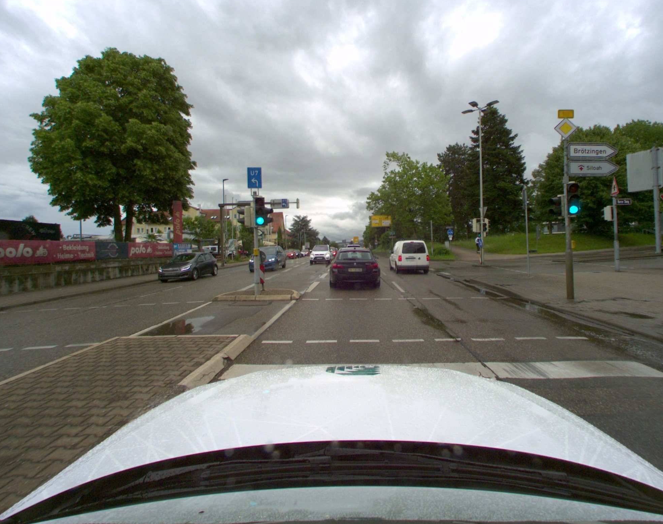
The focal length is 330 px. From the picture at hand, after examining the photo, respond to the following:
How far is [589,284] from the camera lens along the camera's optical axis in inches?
391

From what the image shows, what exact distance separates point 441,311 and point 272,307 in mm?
4136

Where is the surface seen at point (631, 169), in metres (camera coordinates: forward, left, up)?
(24.26, -23.87, 7.24)

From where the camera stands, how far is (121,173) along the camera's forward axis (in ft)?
79.2

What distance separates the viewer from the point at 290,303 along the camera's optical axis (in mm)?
8964

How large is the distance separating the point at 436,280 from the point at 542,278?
12.8 ft

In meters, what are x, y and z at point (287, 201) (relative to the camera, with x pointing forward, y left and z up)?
(29.39, 3.83, 5.42)

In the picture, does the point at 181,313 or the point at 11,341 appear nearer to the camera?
the point at 11,341

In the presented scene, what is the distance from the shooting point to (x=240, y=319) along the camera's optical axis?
23.2 ft

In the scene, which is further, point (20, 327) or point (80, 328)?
point (20, 327)

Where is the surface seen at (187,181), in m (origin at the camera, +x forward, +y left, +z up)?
(30.79, 13.31, 7.50)

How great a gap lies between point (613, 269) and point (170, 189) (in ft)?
96.8

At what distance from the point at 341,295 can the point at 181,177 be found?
980 inches

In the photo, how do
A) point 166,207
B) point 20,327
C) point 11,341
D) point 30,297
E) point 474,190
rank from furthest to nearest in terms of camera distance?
point 474,190
point 166,207
point 30,297
point 20,327
point 11,341

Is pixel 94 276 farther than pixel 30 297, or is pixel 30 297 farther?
pixel 94 276

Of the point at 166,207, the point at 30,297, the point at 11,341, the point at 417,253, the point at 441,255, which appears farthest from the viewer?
the point at 441,255

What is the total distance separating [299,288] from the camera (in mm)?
11910

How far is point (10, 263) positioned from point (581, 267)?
81.6ft

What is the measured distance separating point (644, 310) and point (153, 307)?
1166 centimetres

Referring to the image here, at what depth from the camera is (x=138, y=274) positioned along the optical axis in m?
20.6

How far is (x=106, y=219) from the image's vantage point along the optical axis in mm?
29976

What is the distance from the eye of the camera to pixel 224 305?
8817 millimetres

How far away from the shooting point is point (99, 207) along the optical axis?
28.8m
